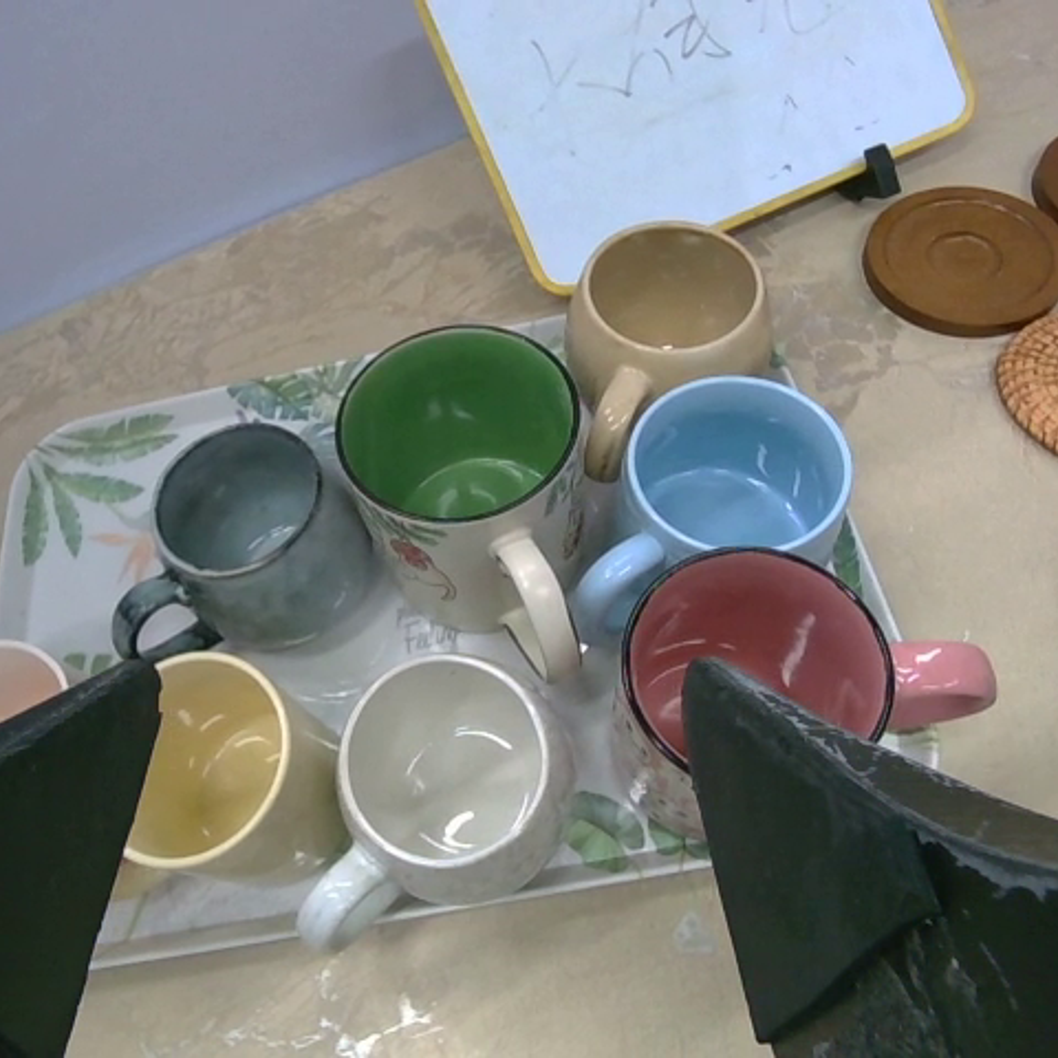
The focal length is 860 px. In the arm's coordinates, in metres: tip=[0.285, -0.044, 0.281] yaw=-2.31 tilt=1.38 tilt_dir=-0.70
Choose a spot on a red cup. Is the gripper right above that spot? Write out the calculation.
Red cup: pixel (765, 611)
Going straight down, the gripper lands at: (540, 900)
Error right in the picture ~ 0.095 m
Error up in the picture ~ 0.085 m
Picture right, in the arm's axes = (cos(yaw), sin(yaw)) = (cos(-2.31), sin(-2.31)) = (-0.674, -0.739)
Picture up, in the arm's axes = (-sin(yaw), cos(yaw)) = (0.739, -0.674)
Move = error right * picture right + error up * picture up = 0.095 * (-0.674, -0.739) + 0.085 * (0.739, -0.674) = (-0.001, -0.127) m
Target = tip + move = (0.285, -0.044) + (-0.001, -0.127) = (0.284, -0.171) m
Distance to move = sqrt((-0.001)**2 + (-0.127)**2) = 0.127 m
Lined up (within 0.02 m)? 0.127 >= 0.02, so no
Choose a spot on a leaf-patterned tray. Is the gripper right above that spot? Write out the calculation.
Leaf-patterned tray: pixel (80, 545)
Going straight down, the gripper lands at: (540, 900)
Error right in the picture ~ -0.255 m
Error up in the picture ~ 0.194 m
Picture right, in the arm's axes = (cos(yaw), sin(yaw)) = (cos(-2.31), sin(-2.31)) = (-0.674, -0.739)
Picture up, in the arm's axes = (-sin(yaw), cos(yaw)) = (0.739, -0.674)
Move = error right * picture right + error up * picture up = -0.255 * (-0.674, -0.739) + 0.194 * (0.739, -0.674) = (0.315, 0.058) m
Target = tip + move = (0.285, -0.044) + (0.315, 0.058) = (0.600, 0.014) m
Distance to move = sqrt(0.315**2 + 0.058**2) = 0.320 m
Lined up (within 0.02 m)? 0.320 >= 0.02, so no
